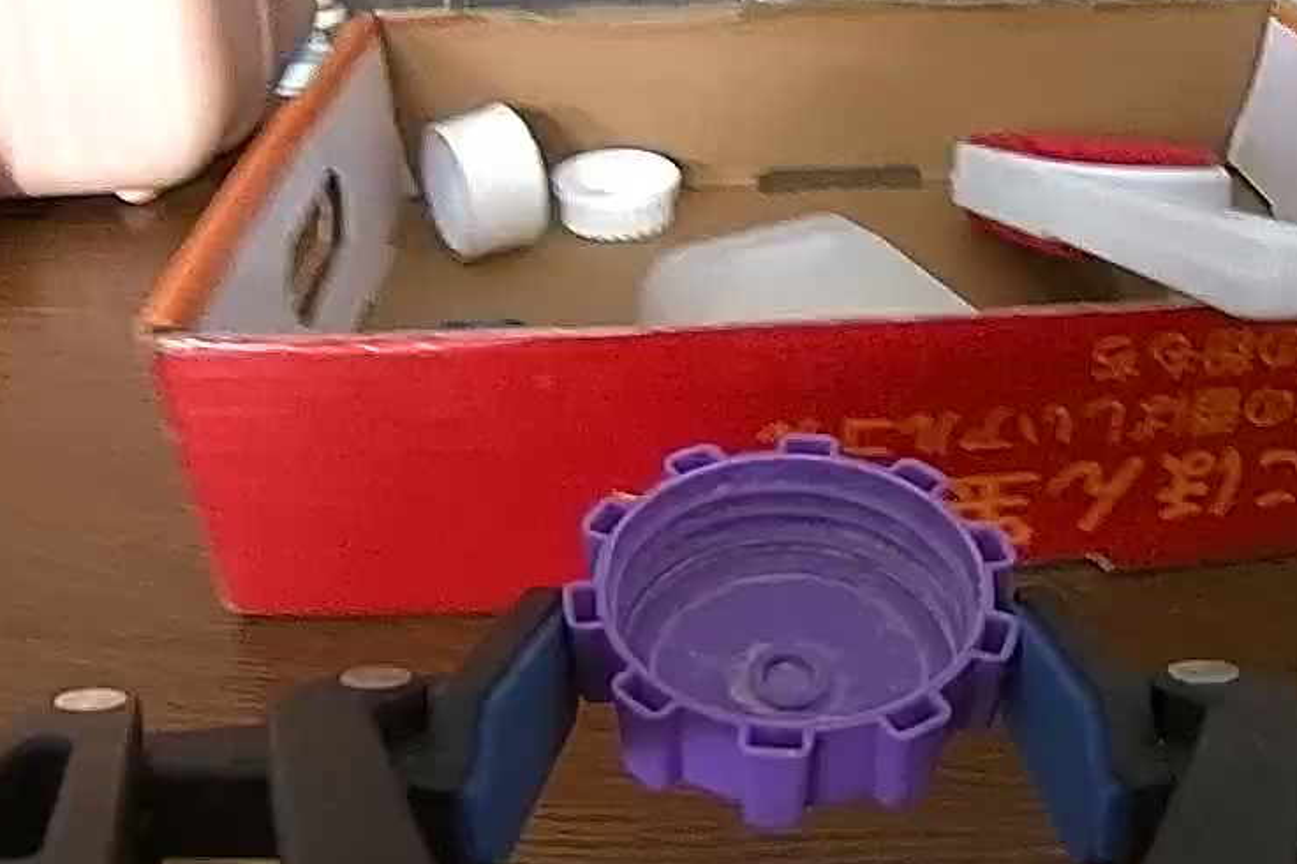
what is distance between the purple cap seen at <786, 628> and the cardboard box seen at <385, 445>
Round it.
Approximately 12 cm.

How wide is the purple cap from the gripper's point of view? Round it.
Something like 5 cm.

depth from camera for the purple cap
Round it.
15 cm, roughly.

